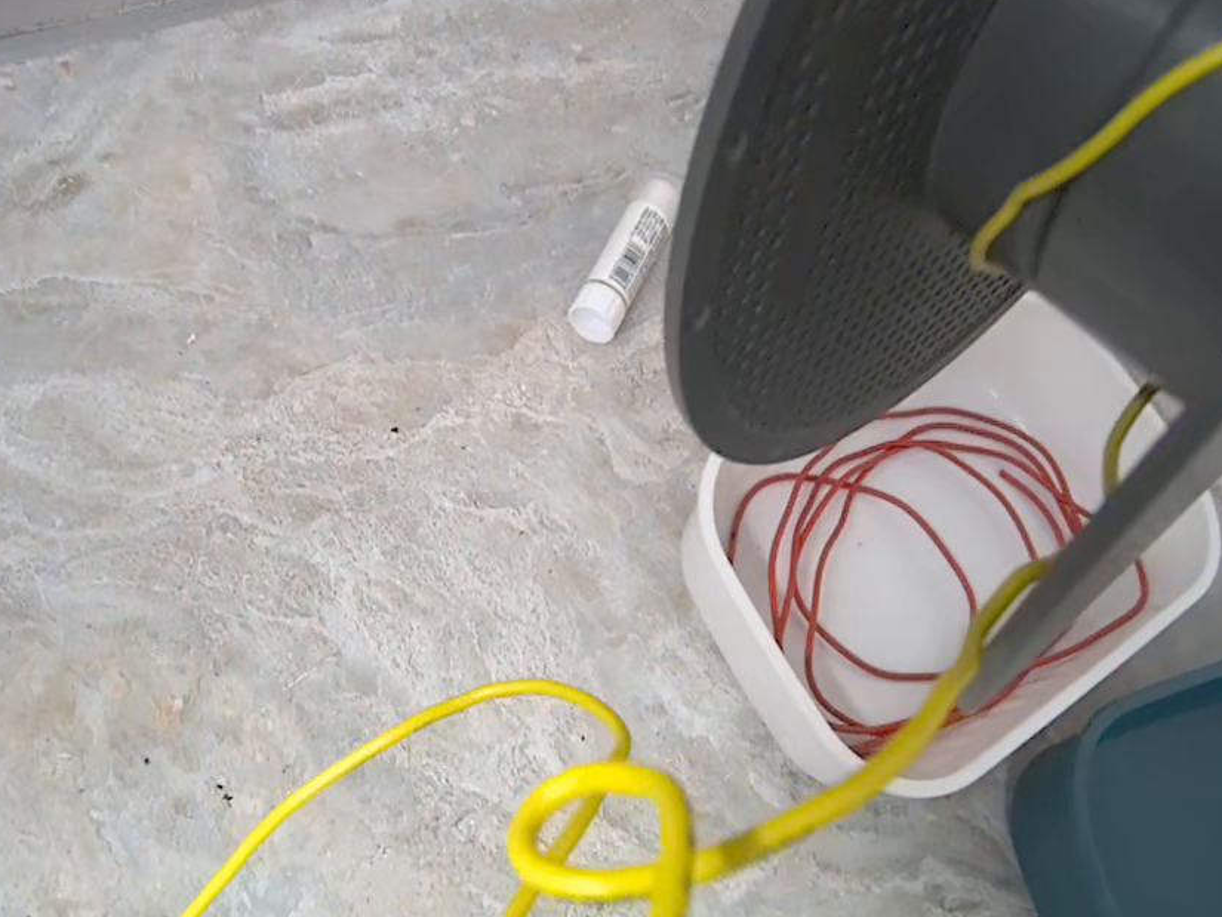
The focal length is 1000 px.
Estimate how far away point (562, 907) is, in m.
0.403
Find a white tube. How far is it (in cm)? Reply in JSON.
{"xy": [630, 255], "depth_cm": 50.1}
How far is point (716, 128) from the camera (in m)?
0.134
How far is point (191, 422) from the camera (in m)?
0.443
